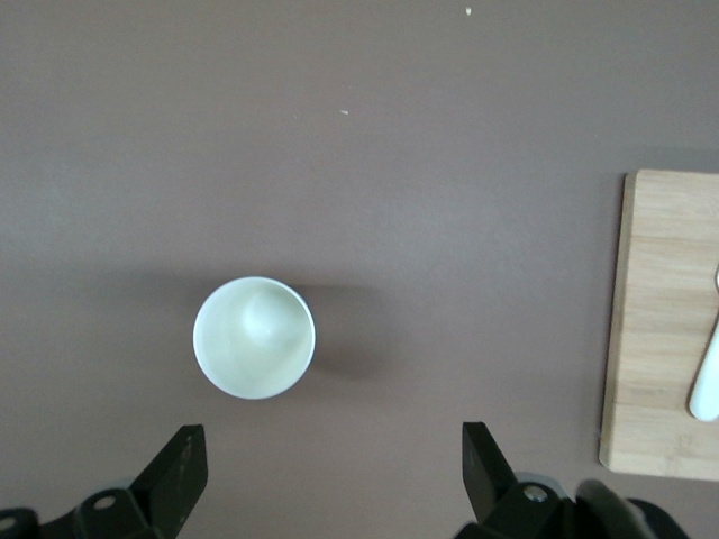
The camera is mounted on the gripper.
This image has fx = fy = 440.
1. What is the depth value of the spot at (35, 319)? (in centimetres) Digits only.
35.1
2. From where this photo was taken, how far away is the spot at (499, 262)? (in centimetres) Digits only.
34.7
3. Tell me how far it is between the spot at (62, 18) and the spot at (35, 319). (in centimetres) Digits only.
24.3
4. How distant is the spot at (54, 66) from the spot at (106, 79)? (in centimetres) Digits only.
4.2
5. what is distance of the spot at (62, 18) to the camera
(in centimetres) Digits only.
34.4
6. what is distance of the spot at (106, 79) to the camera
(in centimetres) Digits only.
34.5
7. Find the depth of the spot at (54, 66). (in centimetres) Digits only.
34.5
